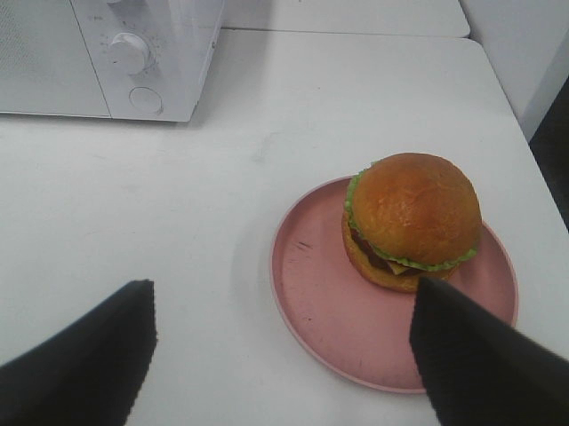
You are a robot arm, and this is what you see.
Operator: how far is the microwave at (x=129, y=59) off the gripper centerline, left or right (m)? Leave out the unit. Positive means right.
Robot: -0.142
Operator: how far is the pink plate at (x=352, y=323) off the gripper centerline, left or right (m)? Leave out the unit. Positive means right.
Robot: 0.059
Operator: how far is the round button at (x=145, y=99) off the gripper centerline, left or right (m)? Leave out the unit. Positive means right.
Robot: -0.143
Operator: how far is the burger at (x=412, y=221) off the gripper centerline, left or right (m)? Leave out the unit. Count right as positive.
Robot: 0.093
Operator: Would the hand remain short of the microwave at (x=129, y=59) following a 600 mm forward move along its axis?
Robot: no
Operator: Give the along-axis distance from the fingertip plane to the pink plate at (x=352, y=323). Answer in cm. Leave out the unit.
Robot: 20.1
